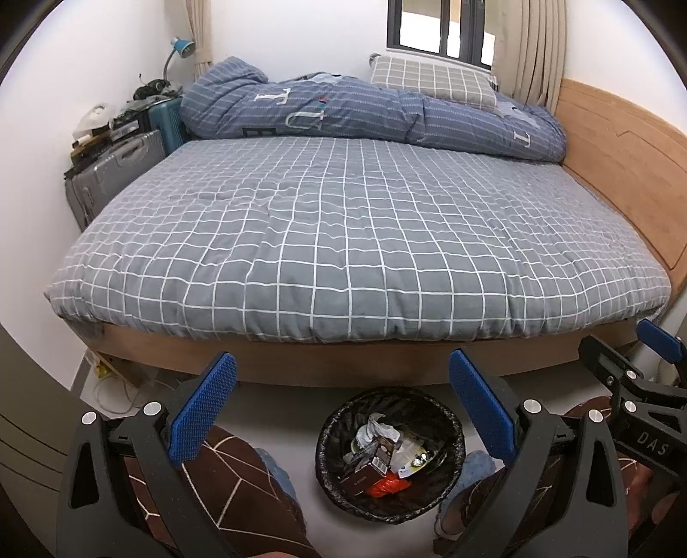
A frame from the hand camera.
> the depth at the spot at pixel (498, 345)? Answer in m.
roughly 0.404m
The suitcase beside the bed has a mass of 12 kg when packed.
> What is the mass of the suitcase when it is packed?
12 kg.
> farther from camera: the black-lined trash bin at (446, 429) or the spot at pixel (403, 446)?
the spot at pixel (403, 446)
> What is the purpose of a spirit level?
A spirit level is used to check whether a surface is horizontal or vertical.
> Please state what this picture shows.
The picture shows a bedroom with a neatly spread bed, viewed from behind a two-jawed gripper.
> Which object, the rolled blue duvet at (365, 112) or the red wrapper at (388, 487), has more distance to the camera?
the rolled blue duvet
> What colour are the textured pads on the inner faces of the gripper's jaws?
The textured pads are blue.
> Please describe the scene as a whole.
A wide bed with checked bedding and a rolled quilt fills much of a white-walled room, with a suitcase piled with belongings to its left and a window behind it. In the foreground, a lined bin holding assorted rubbish stands on the floor between the jaws of a gripper. Patterned brown fabric is visible on either side of the bin.
